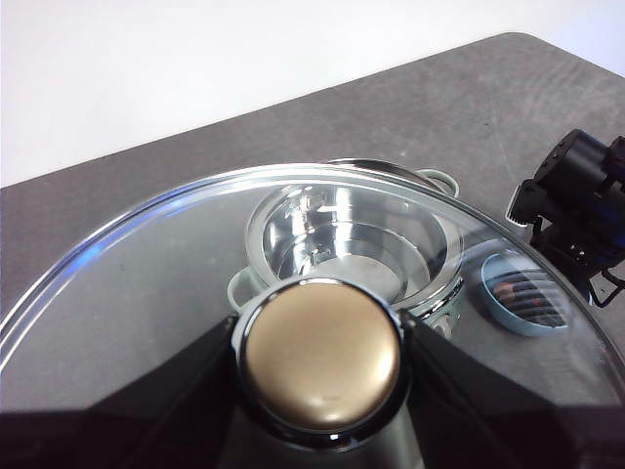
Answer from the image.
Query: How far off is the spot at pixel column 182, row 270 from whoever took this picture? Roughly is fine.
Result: 19 cm
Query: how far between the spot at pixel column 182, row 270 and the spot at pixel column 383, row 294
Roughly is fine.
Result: 10 cm
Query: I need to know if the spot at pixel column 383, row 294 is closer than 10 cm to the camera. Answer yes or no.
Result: no
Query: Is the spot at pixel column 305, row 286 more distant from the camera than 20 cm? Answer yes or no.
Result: no
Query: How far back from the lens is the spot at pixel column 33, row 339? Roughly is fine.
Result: 16 cm
